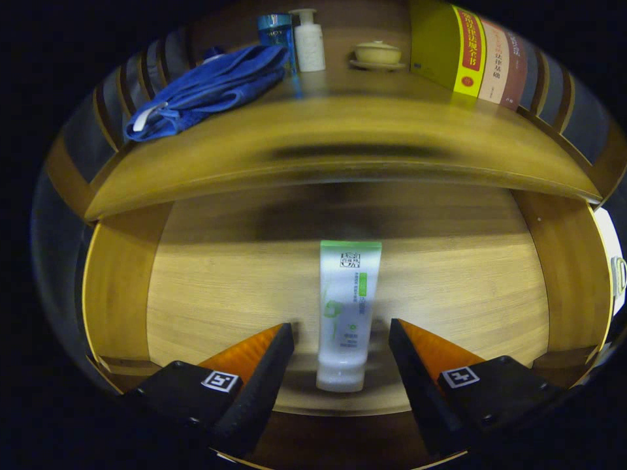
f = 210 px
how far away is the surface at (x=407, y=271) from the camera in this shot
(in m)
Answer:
0.190 metres.
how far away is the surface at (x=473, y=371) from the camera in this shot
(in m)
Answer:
0.051 metres.
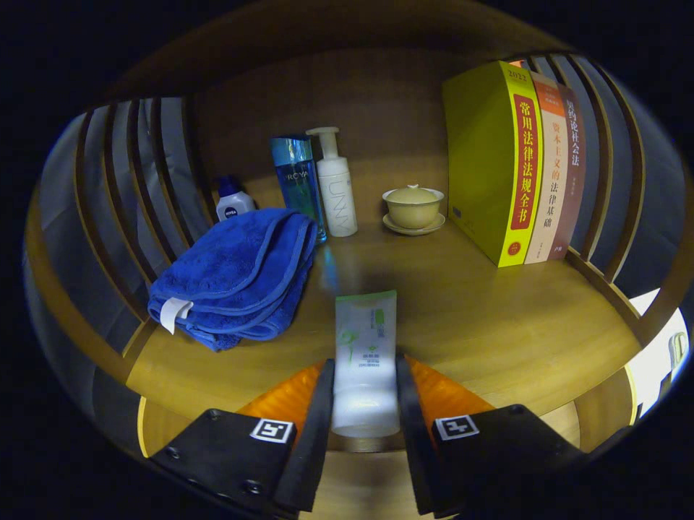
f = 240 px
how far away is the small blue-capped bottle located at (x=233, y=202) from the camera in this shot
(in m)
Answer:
0.342 metres.
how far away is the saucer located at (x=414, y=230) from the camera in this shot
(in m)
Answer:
0.317 metres.
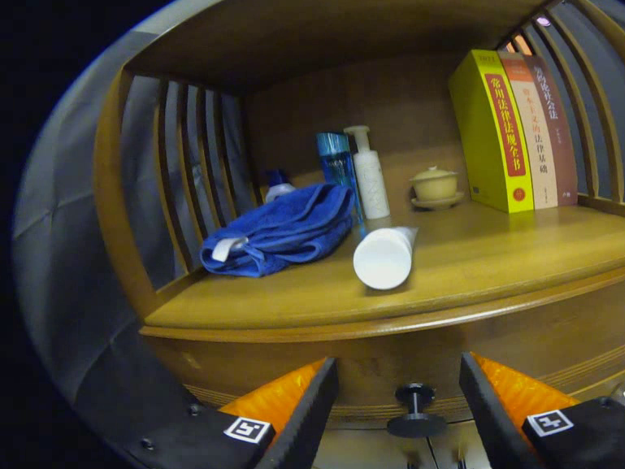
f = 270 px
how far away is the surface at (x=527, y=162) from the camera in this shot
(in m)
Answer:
0.251 metres.
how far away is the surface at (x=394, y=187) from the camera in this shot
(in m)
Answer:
0.482 metres.
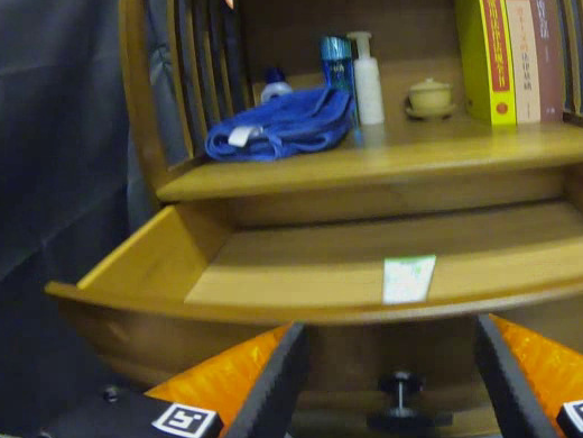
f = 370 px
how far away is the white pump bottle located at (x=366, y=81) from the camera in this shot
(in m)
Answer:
0.605 metres.
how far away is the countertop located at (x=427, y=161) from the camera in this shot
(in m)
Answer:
0.350 metres.
